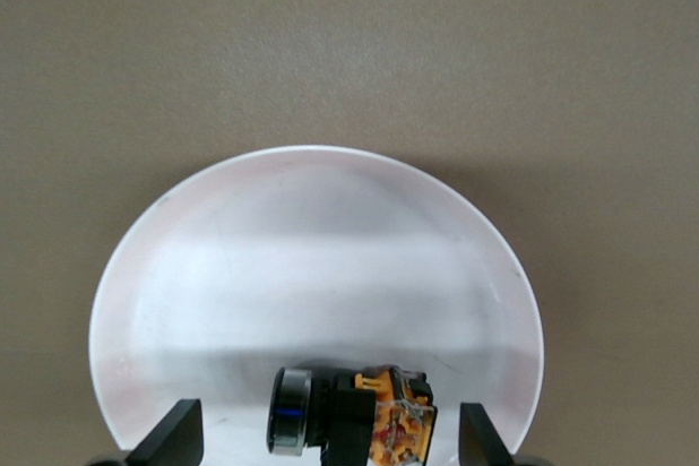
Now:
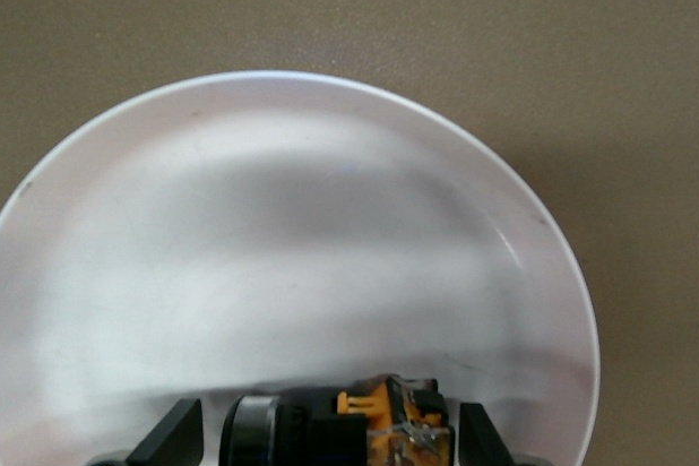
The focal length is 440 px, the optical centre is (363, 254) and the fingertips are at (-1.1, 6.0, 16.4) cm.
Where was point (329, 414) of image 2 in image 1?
[349, 387]
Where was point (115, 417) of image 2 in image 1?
[180, 369]
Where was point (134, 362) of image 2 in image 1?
[202, 330]
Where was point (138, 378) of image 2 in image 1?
[203, 341]
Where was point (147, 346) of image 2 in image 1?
[214, 319]
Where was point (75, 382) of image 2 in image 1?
[154, 341]
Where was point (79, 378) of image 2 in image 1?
[158, 338]
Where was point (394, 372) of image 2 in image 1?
[395, 364]
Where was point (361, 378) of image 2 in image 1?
[371, 365]
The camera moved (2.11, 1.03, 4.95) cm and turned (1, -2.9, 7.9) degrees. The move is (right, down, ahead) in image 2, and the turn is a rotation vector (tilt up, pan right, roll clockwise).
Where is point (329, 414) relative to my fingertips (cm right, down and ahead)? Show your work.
Same point in image 1: (349, 387)
Lens distortion: small
Corrected for the turn = (349, 387) rotated by (-1, 2.9, -7.9) degrees = (390, 395)
Parallax in x = 390 − 329 = 61 px
Pixels from centre = 390 − 363 = 27 px
Depth = (focal length × move right − pixels from centre × move ahead) / parallax = (440 × 2.11 − 27 × 4.95) / 61 = (928.4 − 133.65) / 61 = 794.75 / 61 = 13.0 cm
Right of the camera = (x − centre x) × depth / focal length = (329 − 363) × 13.0 / 440 = -1.0 cm
Down from the camera = (y − centre y) × depth / focal length = (414 − 254) × 13.0 / 440 = 4.7 cm
Offset = (right, down, depth) − fingertips = (-1.0, 4.7, 13.0) − (-1.1, 6.0, 16.4) = (0.1, -1.3, -3.4) cm
Between the fingers? maybe
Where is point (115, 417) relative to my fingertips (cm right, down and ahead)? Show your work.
Same point in image 1: (180, 369)
Lens distortion: small
Corrected for the turn = (180, 369) rotated by (-1, 2.9, -7.9) degrees = (222, 397)
Parallax in x = 222 − 115 = 107 px
Pixels from centre = 222 − 363 = -141 px
Depth = (focal length × move right − pixels from centre × move ahead) / parallax = (440 × 2.11 − (-141) × 4.95) / 107 = (928.4 − (-697.95)) / 107 = 1626.35 / 107 = 15.2 cm
Right of the camera = (x − centre x) × depth / focal length = (115 − 363) × 15.2 / 440 = -8.6 cm
Down from the camera = (y − centre y) × depth / focal length = (417 − 254) × 15.2 / 440 = 5.6 cm
Offset = (right, down, depth) − fingertips = (-8.6, 5.6, 15.2) − (-1.1, 6.0, 16.4) = (-7.5, -0.4, -1.2) cm
Between the fingers? no
